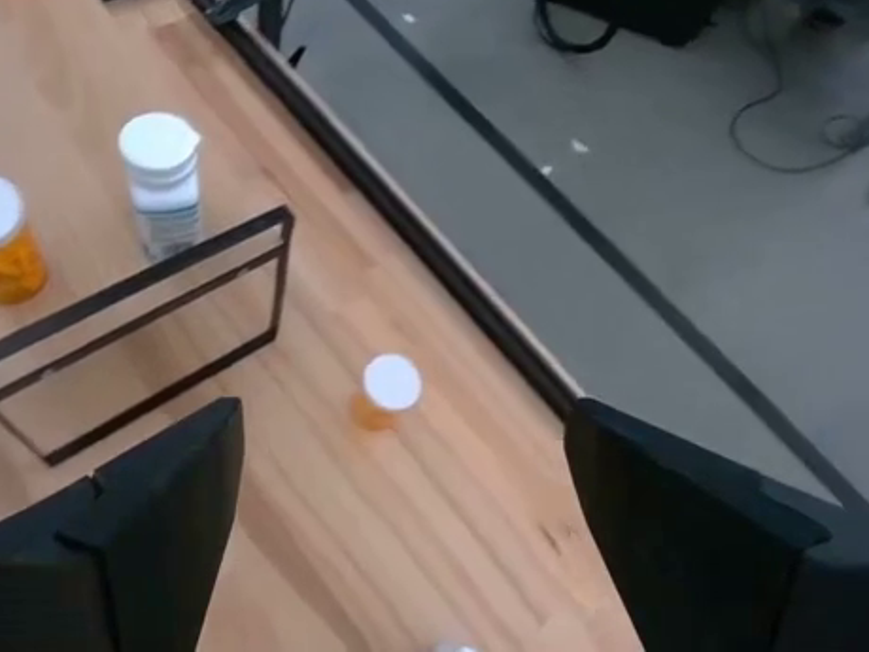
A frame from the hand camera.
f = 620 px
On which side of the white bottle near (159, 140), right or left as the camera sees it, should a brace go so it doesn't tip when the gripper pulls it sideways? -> right
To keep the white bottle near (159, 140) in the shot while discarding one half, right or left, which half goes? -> right
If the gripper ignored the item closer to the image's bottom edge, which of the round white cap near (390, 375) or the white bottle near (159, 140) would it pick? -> the white bottle
